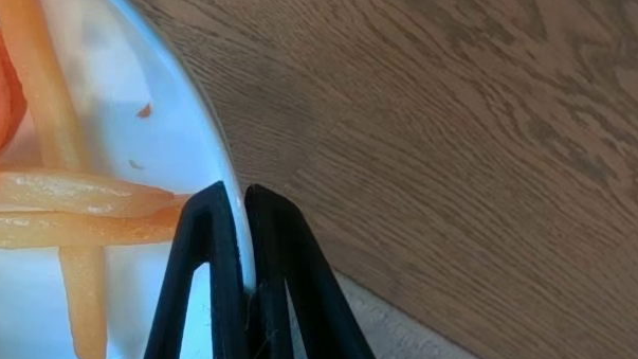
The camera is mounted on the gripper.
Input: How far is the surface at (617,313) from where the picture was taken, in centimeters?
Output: 76.5
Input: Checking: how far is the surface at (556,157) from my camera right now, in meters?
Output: 0.668
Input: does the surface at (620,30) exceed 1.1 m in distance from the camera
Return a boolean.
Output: False
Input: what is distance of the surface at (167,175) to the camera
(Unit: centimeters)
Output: 13.4
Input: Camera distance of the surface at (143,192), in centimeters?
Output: 13.0
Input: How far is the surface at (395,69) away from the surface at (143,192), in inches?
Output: 19.3
